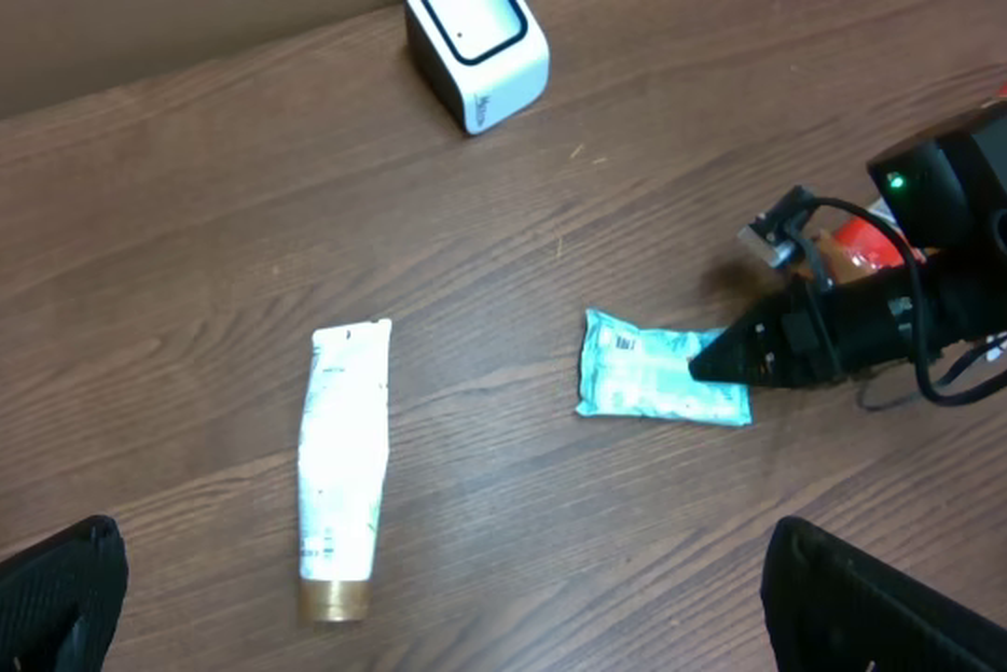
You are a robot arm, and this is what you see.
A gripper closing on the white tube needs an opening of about 6.5 centimetres.
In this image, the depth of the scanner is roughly 49.7 centimetres.
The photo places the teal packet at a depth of 48.2 centimetres.
